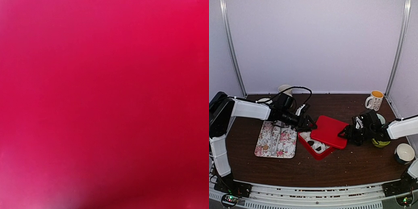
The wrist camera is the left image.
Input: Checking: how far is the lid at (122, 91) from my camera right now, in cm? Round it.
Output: 8cm
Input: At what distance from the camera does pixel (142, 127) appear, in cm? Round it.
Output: 8cm
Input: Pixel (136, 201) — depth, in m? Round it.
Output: 0.08m
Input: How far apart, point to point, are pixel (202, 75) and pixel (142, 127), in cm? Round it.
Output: 2cm
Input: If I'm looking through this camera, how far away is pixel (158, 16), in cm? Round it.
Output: 7cm
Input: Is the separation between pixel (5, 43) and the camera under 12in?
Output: yes
